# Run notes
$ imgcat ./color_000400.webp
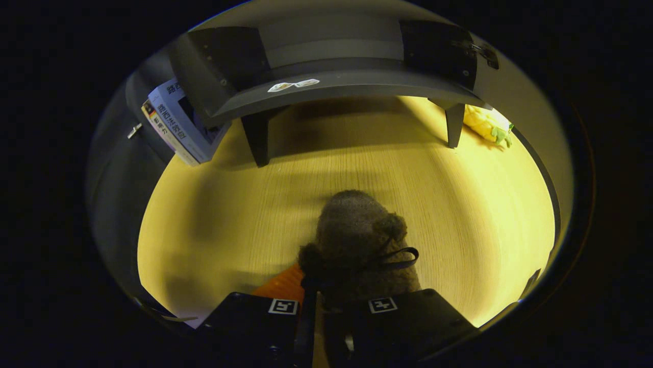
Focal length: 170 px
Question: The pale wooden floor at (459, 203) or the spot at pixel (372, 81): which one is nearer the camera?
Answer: spot at pixel (372, 81)

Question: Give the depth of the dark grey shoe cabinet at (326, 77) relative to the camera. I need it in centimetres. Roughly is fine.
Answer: 17

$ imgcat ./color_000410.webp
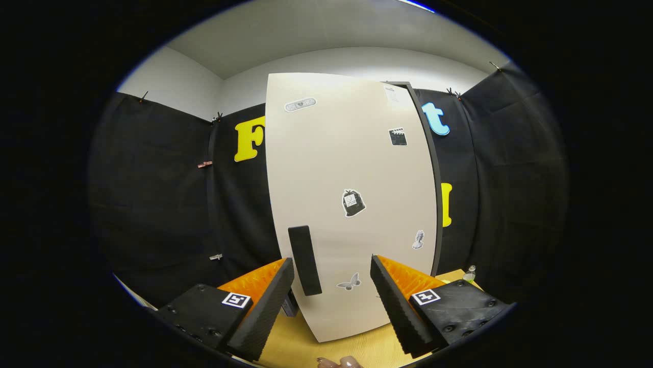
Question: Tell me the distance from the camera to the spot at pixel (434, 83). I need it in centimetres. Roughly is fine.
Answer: 80

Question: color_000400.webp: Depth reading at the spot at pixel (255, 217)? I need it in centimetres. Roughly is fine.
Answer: 20

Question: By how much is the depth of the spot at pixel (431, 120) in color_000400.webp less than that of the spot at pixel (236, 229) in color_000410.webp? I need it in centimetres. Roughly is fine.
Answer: 60

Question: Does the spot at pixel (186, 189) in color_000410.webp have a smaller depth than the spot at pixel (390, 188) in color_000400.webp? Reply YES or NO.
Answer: NO

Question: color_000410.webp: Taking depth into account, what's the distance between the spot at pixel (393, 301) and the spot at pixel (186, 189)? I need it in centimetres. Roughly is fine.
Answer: 110

